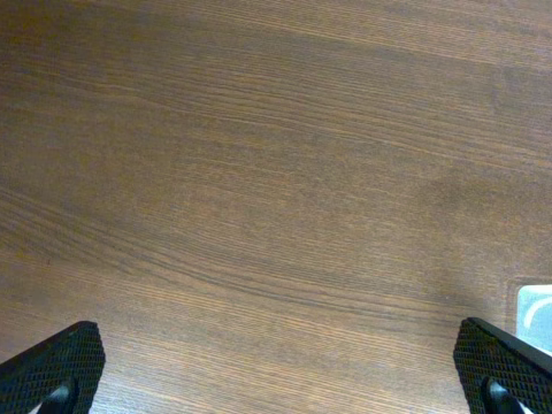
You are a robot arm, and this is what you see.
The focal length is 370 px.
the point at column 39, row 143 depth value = 392mm
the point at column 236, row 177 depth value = 369mm
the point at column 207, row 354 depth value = 344mm
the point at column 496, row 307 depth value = 331mm
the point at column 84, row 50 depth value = 407mm
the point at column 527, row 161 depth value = 350mm
